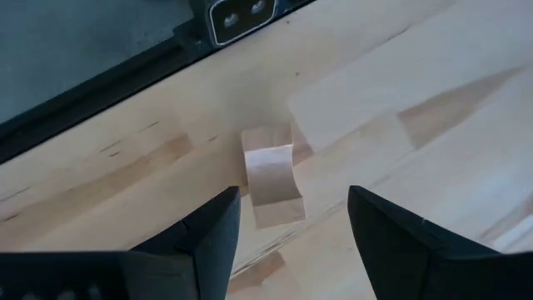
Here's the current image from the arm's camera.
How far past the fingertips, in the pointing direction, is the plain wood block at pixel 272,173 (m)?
0.058

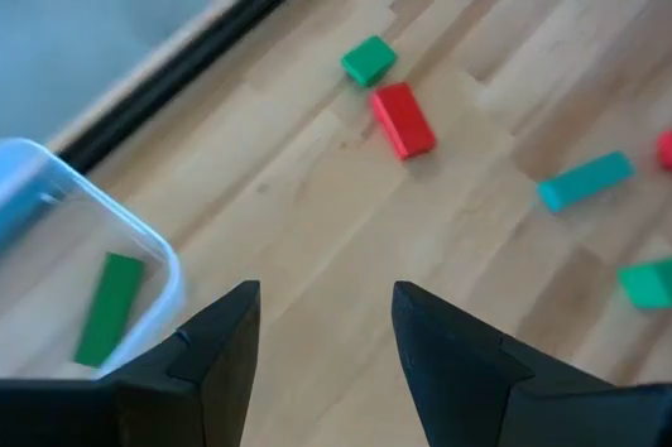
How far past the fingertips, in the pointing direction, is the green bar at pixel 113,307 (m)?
0.150

